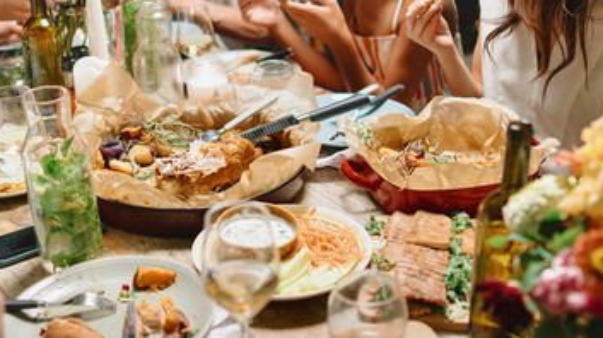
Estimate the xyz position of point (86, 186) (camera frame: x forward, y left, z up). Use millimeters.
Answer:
(1457, 389, -31)

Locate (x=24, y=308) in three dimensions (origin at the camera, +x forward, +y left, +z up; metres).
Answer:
(1.31, 0.44, -0.22)

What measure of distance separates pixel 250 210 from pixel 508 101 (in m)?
1.32

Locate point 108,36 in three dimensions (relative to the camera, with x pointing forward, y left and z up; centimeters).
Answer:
(208, 51, 35)

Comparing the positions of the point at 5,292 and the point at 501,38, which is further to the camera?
the point at 501,38

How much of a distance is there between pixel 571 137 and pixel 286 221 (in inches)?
42.4

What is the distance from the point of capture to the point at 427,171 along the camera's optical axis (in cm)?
155

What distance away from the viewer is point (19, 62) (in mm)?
2321

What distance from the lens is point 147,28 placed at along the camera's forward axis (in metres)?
2.04

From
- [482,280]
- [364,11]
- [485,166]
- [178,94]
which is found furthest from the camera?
[364,11]

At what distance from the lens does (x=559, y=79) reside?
7.14 feet

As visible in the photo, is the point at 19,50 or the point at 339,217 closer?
the point at 339,217

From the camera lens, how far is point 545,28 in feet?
6.91

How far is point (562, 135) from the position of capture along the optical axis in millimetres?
2219

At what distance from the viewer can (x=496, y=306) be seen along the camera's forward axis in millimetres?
1182

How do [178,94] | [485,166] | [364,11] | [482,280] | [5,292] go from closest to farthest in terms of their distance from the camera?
[482,280], [5,292], [485,166], [178,94], [364,11]

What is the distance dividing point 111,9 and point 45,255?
31.8 inches

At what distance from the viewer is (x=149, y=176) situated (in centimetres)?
170

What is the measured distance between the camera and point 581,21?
2060 mm

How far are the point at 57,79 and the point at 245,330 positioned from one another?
4.08 ft

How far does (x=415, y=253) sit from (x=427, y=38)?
86 cm

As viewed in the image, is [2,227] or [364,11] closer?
[2,227]

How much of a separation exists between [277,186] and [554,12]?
94cm
